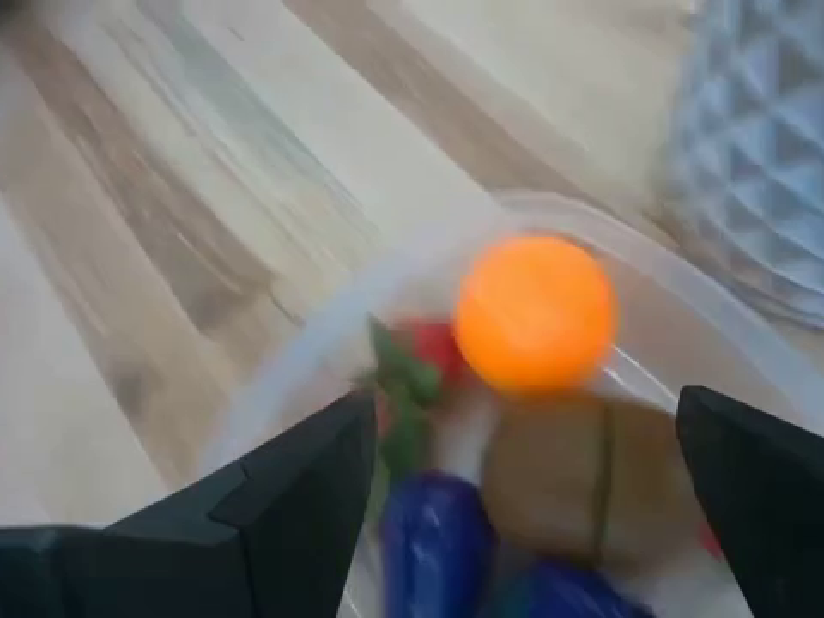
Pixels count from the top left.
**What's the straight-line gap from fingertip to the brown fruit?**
Close to 2.0 inches.

